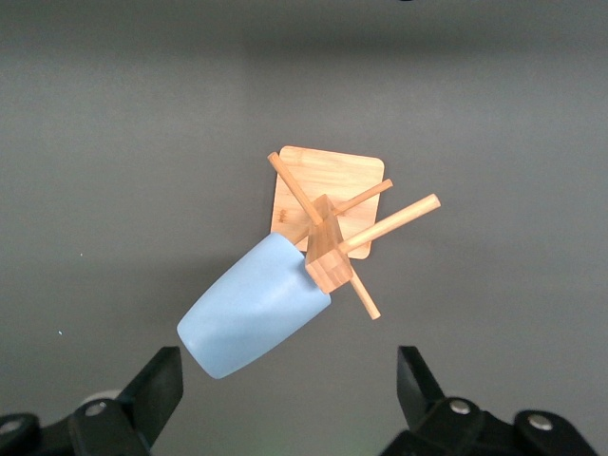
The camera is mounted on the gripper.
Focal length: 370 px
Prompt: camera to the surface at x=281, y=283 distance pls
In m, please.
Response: Approximately 0.268 meters

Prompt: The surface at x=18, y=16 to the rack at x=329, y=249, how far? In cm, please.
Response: Approximately 62.9 centimeters

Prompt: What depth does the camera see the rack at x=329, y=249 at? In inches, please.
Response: Approximately 9.9 inches

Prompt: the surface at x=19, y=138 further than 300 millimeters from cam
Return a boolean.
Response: True

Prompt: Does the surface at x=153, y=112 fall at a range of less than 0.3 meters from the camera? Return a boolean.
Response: False

